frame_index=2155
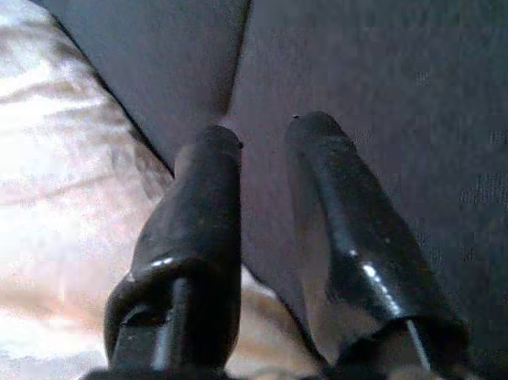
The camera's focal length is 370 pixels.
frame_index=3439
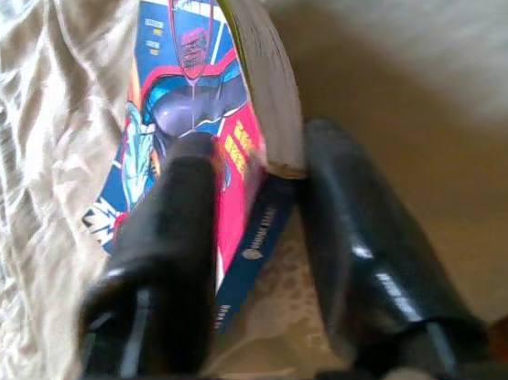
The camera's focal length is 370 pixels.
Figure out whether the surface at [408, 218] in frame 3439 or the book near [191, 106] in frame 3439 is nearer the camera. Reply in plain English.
When the book near [191, 106] in frame 3439 and the surface at [408, 218] in frame 3439 are compared by distance to the camera, the closer is the surface at [408, 218] in frame 3439.

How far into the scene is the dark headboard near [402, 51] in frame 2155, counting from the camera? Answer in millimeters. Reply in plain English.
The range from the camera to the dark headboard near [402, 51] in frame 2155 is 149 millimetres.

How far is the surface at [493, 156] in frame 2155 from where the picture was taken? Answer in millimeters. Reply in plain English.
The z-distance from the camera to the surface at [493, 156] in frame 2155 is 136 millimetres.

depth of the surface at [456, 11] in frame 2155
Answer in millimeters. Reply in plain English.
Looking through the camera, the surface at [456, 11] in frame 2155 is about 130 millimetres away.

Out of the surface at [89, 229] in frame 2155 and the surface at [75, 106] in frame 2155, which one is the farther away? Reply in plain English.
Measured from the camera, the farther of the surface at [89, 229] in frame 2155 and the surface at [75, 106] in frame 2155 is the surface at [75, 106] in frame 2155.

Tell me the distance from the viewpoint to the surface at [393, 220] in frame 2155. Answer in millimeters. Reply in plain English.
The image puts the surface at [393, 220] in frame 2155 at a depth of 62 millimetres.

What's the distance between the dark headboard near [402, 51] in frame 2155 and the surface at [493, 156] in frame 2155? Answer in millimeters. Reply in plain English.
Between the dark headboard near [402, 51] in frame 2155 and the surface at [493, 156] in frame 2155, the distance is 54 millimetres.

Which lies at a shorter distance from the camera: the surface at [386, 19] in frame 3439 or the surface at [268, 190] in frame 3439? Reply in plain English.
Comparing the surface at [386, 19] in frame 3439 with the surface at [268, 190] in frame 3439, the nearer to the camera is the surface at [268, 190] in frame 3439.

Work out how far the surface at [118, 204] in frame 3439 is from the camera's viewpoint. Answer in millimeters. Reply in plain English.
The depth of the surface at [118, 204] in frame 3439 is 250 millimetres.

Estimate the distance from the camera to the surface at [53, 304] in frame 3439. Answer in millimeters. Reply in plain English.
The distance from the camera to the surface at [53, 304] in frame 3439 is 317 millimetres.

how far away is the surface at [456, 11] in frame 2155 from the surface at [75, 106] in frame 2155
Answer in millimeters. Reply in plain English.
distance from the surface at [75, 106] in frame 2155 to the surface at [456, 11] in frame 2155 is roughly 318 millimetres

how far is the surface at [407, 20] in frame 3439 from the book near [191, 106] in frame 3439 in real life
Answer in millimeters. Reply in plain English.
Measured in 3D, the distance from the book near [191, 106] in frame 3439 to the surface at [407, 20] in frame 3439 is 89 millimetres.

